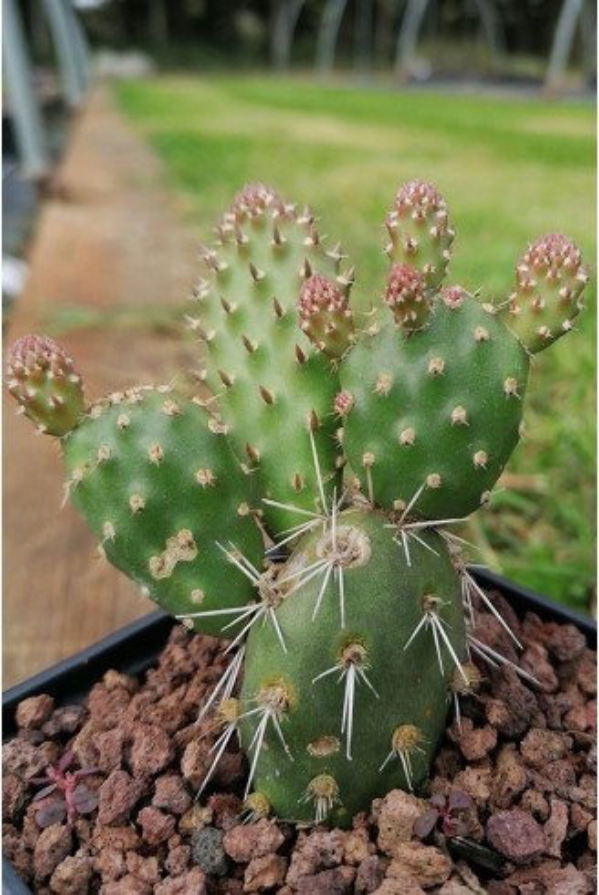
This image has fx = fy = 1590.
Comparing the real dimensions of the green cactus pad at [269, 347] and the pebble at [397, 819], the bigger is the green cactus pad.
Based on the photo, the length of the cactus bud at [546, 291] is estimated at 2.0 cm.
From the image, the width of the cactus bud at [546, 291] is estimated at 1.2 cm.
